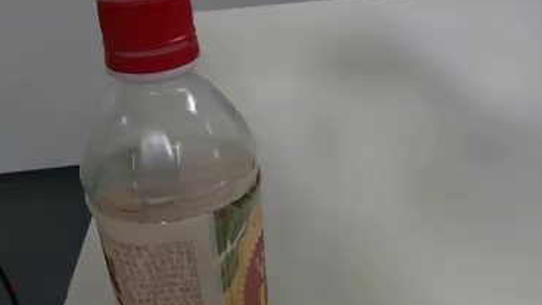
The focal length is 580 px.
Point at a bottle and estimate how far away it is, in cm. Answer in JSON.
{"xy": [181, 235], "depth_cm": 20.1}
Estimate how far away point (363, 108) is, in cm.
59.3
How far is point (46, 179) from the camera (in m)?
2.074
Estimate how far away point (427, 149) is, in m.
0.512
